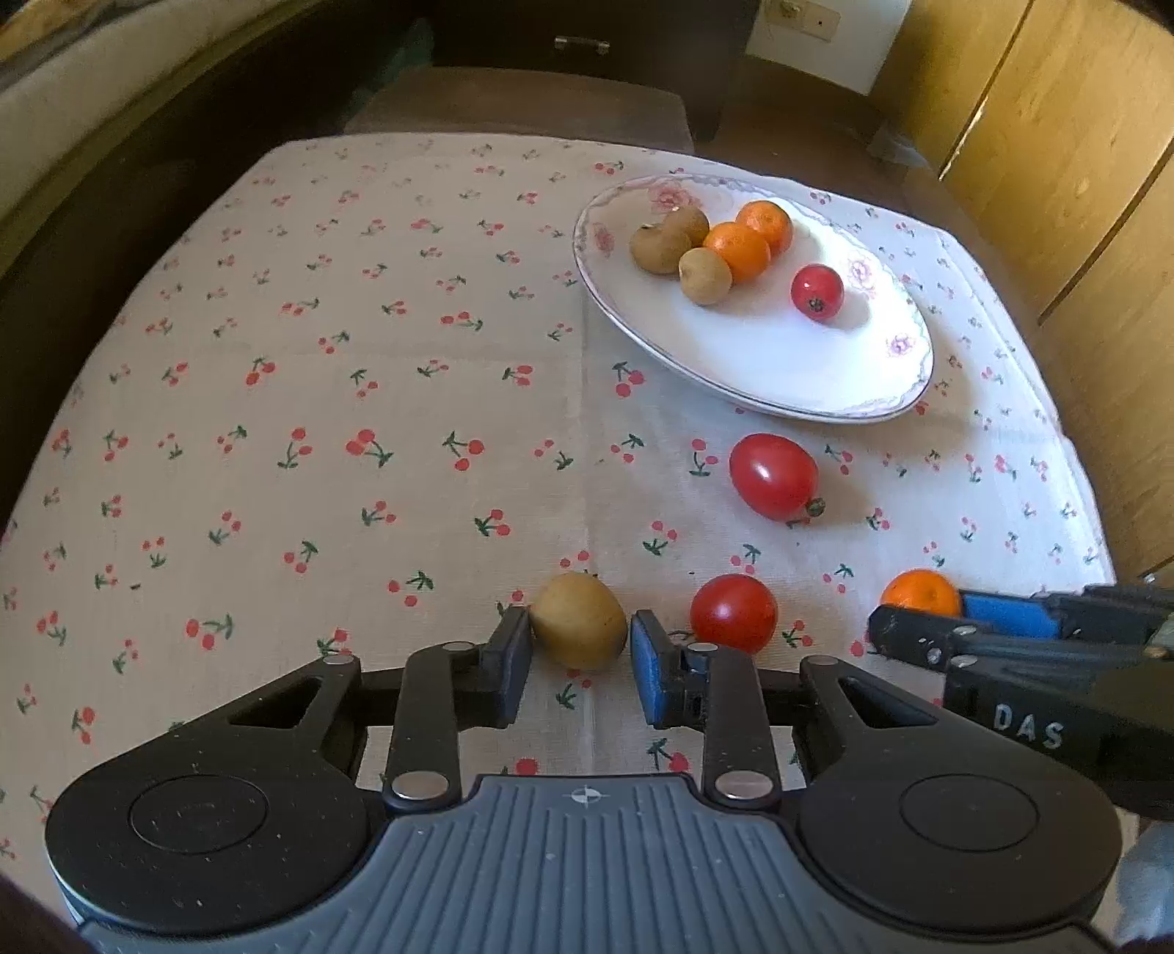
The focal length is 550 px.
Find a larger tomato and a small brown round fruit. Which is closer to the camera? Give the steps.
Larger tomato: at (773, 475), depth ≈ 19.1 cm
Small brown round fruit: at (580, 606), depth ≈ 14.8 cm
Compare the depths: 14.8 < 19.1
Closer: small brown round fruit
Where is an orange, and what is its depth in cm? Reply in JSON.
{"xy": [921, 591], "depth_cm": 17.3}
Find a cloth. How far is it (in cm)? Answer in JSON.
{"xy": [331, 353], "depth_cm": 21.6}
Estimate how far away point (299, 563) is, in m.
0.171
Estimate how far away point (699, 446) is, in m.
0.221
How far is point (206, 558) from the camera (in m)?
0.163
